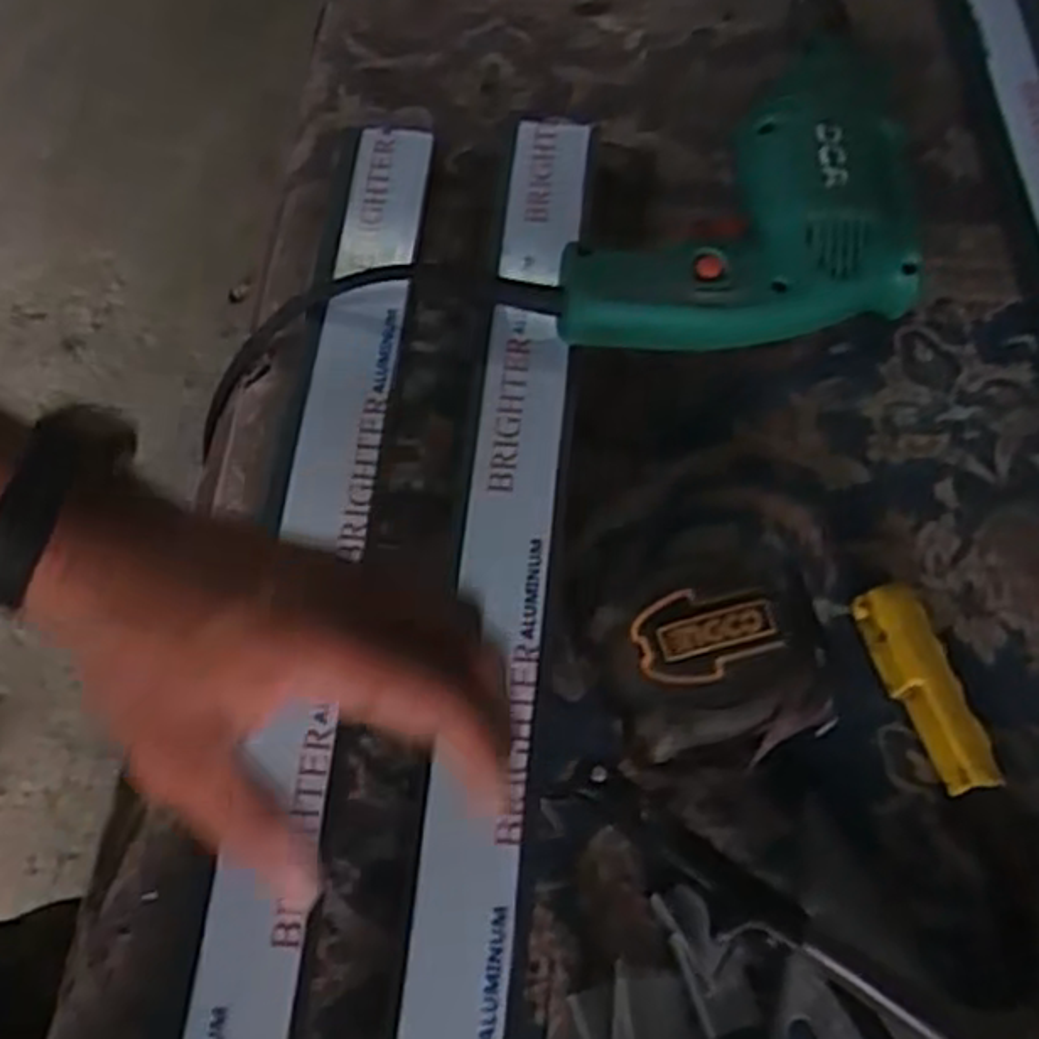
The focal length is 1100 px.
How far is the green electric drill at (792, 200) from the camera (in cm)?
54.9
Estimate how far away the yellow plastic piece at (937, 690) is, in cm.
47.3
